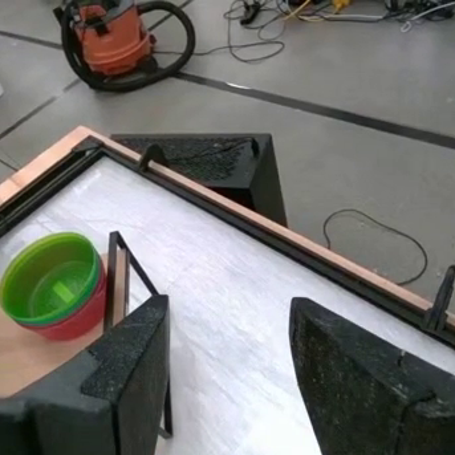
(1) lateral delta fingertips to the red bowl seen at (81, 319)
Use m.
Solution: 0.131 meters left.
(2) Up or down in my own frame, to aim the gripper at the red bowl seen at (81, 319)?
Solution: Down.
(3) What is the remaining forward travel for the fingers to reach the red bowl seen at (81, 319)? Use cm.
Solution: Approx. 30.9 centimeters.
